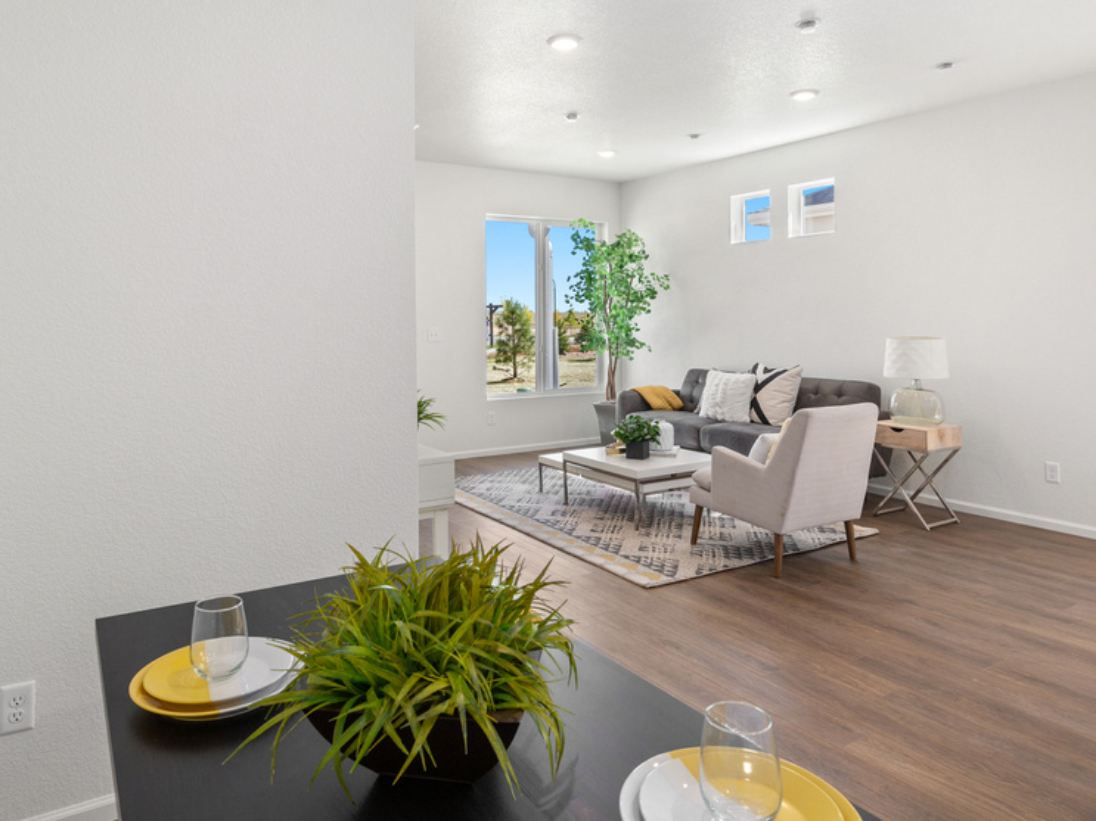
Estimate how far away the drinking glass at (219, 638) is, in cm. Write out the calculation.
Edges: (219, 596), (219, 680)
True span ≈ 11.8 cm
Span in pixels = 680 - 596 = 84 px
Focal length ≈ 760 px
Depth = focal length * true span / span in pixels = 760 * 11.8 / 84 = 106.8 cm
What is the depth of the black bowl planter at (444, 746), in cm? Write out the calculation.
Edges: (307, 718), (521, 720)
True span ≈ 24.0 cm
Span in pixels = sqrt((521 - 307)^2 + (720 - 718)^2) = 214 px
Depth = focal length * true span / span in pixels = 760 * 24.0 / 214 = 85.2 cm
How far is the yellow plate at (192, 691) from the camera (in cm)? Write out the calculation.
Edges: (128, 692), (298, 668)
True span ≈ 23.9 cm
Span in pixels = sqrt((298 - 128)^2 + (692 - 668)^2) = 172 px
Depth = focal length * true span / span in pixels = 760 * 23.9 / 172 = 105.6 cm
